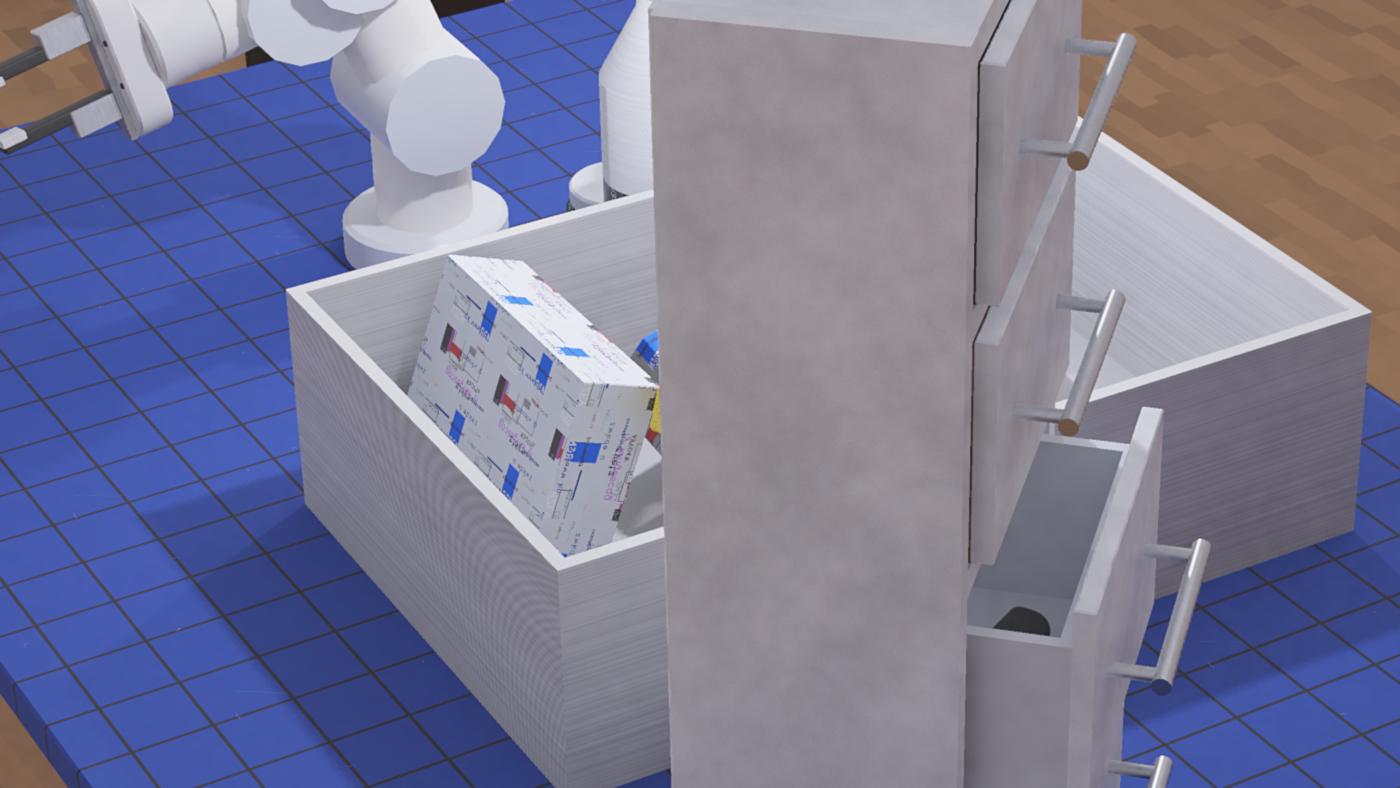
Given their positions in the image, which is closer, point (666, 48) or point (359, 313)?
point (666, 48)

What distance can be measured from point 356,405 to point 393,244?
422mm

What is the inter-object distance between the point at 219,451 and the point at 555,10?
774 millimetres

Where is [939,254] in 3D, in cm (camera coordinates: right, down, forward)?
(11.5, -6.7, 173.8)

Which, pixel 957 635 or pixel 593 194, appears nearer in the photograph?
pixel 957 635

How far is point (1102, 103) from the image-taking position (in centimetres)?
180.5

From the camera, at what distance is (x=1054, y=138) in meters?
1.877

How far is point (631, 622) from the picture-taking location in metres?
2.177

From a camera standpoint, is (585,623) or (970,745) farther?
(585,623)

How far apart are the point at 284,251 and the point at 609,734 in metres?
0.759

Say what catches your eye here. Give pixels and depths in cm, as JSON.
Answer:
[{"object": "box", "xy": [534, 398], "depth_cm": 234.9}]

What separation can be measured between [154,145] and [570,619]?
0.993 m

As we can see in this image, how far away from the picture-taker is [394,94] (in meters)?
2.699

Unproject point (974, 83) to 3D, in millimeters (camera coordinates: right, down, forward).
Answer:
(129, -146, 1699)

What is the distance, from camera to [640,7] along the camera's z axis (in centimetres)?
253.0

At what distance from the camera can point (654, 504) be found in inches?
98.59

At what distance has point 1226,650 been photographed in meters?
2.343

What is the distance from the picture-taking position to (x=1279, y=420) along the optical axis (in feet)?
7.804
